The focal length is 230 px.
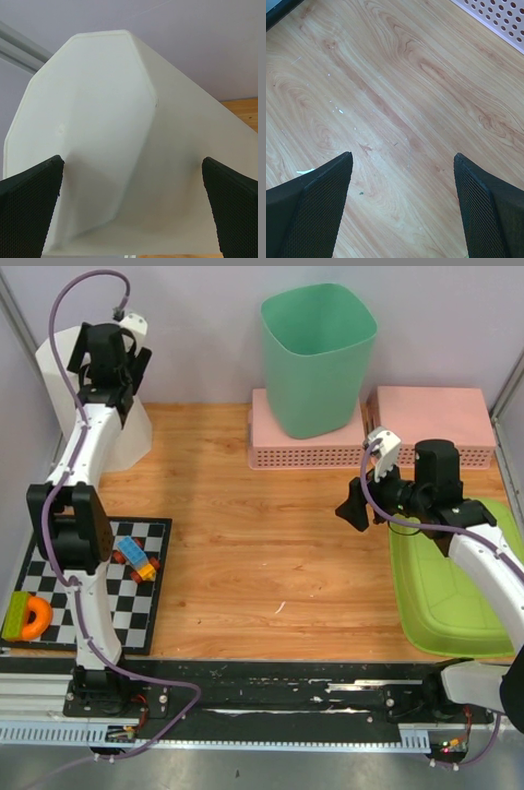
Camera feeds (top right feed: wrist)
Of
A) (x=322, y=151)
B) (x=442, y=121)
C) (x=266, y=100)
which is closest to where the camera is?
(x=442, y=121)

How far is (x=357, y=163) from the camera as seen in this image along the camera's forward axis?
0.355 meters

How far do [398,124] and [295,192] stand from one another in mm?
273

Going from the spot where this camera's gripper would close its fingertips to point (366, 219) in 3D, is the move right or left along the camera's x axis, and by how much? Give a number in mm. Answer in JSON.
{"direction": "left", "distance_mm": 46}

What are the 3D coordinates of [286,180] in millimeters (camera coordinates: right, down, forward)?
(-169, 80, 372)

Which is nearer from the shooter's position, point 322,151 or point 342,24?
point 322,151

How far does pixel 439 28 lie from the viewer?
372 millimetres

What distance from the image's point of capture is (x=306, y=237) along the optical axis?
0.087 meters

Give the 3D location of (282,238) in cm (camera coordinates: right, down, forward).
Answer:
(-3.4, 3.3, 7.2)

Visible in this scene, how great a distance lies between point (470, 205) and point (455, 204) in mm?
228

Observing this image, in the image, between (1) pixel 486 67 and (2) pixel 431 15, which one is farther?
(2) pixel 431 15

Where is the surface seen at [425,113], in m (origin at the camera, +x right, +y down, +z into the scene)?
(0.047, -0.023, 0.348)

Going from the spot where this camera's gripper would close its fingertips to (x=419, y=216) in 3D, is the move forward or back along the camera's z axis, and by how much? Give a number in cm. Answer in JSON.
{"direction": "forward", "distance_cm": 17.1}

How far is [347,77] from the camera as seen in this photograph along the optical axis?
1.273ft

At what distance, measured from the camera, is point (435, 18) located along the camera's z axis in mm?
378

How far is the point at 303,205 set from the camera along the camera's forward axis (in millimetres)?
85

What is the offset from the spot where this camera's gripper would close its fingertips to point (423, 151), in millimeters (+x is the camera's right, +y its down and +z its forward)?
(37, 15, 188)

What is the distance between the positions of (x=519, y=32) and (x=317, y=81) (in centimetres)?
32.4

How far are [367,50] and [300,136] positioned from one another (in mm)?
180

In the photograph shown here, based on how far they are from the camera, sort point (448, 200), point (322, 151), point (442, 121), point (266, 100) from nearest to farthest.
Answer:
1. point (448, 200)
2. point (442, 121)
3. point (322, 151)
4. point (266, 100)

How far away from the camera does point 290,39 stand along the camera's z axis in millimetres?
427

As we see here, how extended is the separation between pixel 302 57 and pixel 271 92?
0.262 feet

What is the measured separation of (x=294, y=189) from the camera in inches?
3.47

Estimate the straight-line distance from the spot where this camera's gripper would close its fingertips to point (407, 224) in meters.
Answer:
0.207

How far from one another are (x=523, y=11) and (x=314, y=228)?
33.8 cm

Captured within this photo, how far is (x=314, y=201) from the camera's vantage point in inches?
3.70

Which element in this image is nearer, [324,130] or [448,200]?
[448,200]
